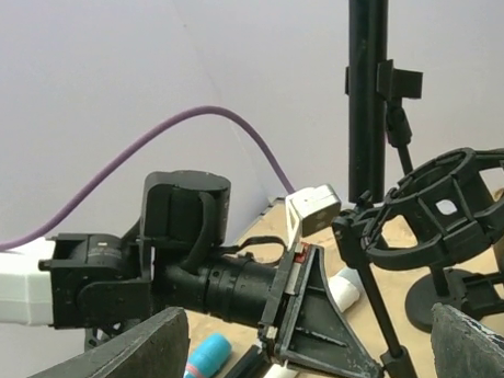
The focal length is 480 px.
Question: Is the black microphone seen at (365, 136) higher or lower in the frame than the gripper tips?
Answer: Higher.

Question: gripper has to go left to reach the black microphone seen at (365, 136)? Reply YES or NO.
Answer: NO.

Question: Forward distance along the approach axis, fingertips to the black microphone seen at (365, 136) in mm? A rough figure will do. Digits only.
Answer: 307

